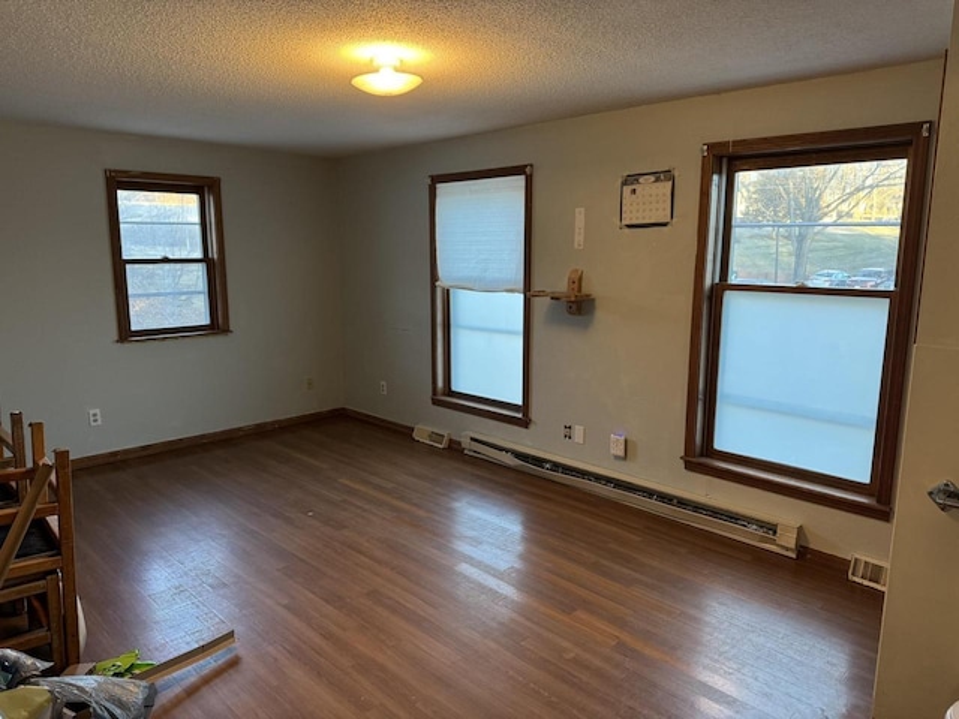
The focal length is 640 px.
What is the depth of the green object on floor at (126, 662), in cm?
220.1
